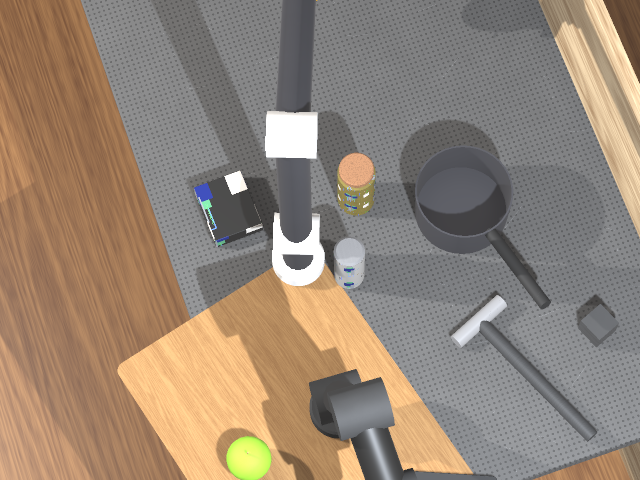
Q1. Depth of the box seen at <228, 208> from the viewer?
A1. around 3.56 metres

Q2. What is the Euclidean distance between the box seen at <228, 208> and point <298, 32>?
A2. around 0.50 metres

Q3. Can you tell how far the hammer seen at <520, 363> is from the camera?
A3. around 3.47 metres

Q4. What's the camera depth reading for point <89, 299>?
A4. around 4.44 metres

